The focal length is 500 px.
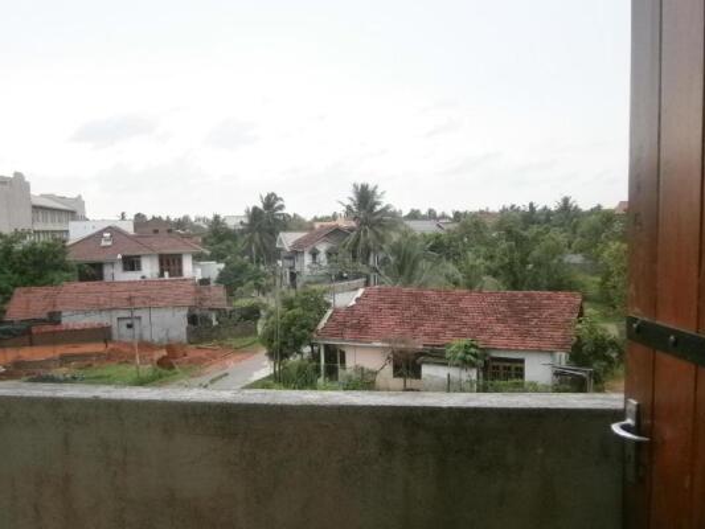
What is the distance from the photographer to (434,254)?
831cm

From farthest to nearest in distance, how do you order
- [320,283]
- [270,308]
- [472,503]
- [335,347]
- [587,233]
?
[270,308], [320,283], [335,347], [587,233], [472,503]

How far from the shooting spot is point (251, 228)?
30111 mm

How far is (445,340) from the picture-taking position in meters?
6.18

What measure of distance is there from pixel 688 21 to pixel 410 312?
604 cm

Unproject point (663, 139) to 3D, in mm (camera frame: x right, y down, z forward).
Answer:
(562, -226, 887)

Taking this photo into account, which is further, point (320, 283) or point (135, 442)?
point (320, 283)

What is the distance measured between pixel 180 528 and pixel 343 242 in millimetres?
8360

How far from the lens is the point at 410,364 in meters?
6.20

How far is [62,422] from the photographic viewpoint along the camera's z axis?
140cm

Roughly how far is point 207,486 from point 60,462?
43 cm

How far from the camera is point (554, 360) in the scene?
209 inches

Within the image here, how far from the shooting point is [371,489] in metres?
1.30

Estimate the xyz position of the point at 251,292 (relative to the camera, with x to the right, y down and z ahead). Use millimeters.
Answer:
(-3798, 1077, 18825)

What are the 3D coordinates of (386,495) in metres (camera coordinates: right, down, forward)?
(0.09, 0.60, 1.29)

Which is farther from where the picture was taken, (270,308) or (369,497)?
(270,308)

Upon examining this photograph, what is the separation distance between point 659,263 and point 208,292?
16807mm

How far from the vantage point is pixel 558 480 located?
4.13 feet

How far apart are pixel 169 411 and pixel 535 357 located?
4.71 m

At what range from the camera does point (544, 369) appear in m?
4.91

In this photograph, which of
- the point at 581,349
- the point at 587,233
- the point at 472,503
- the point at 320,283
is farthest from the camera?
the point at 320,283

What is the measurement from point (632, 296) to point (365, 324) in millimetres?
6303

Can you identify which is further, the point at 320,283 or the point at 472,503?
the point at 320,283
